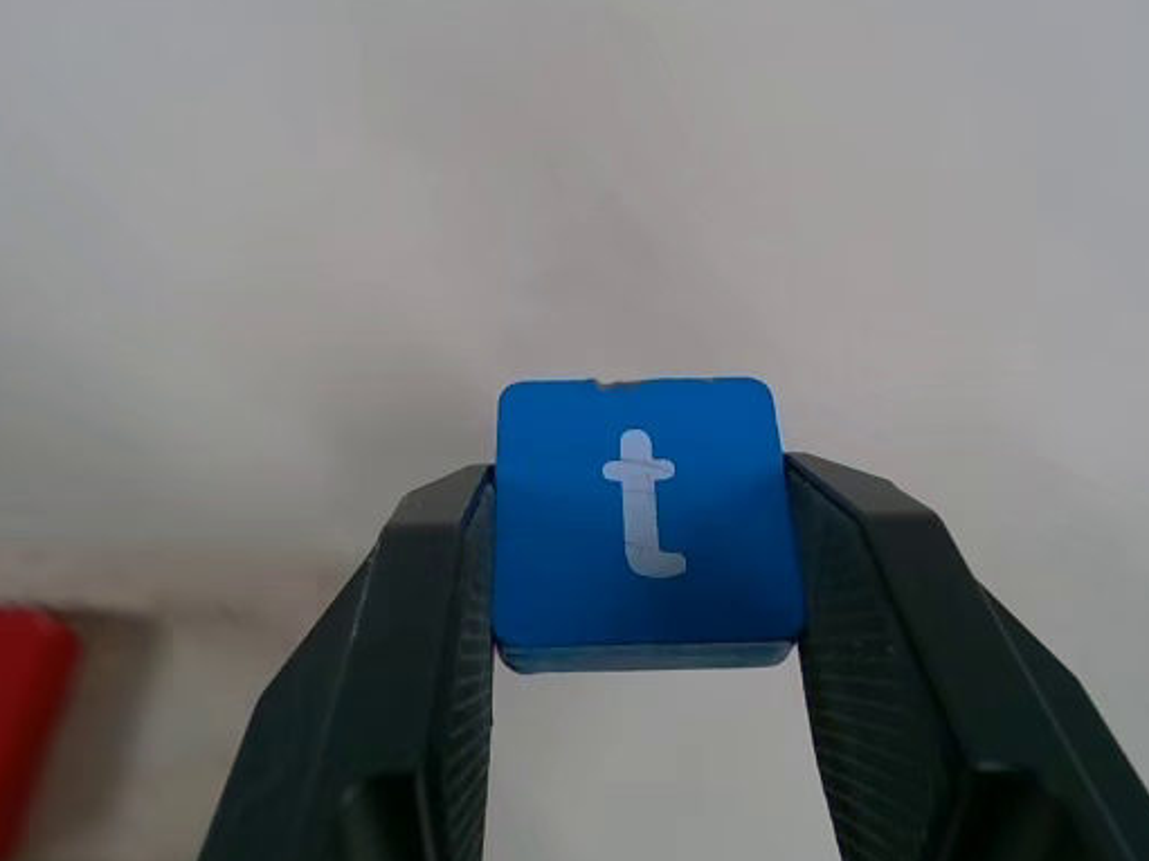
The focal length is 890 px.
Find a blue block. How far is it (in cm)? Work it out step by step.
Pixel: (641, 504)
Edge pixels: (643, 384), (650, 667)
Span in pixels = √((650 − 643)² + (667 − 384)²) = 283 px
Real span ≈ 3.2 cm
Distance = focal length × real span / span in pixels = 890 × 3.2 / 283 = 10.1 cm
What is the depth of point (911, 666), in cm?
6.3
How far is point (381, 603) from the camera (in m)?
0.07
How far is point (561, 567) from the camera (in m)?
0.09
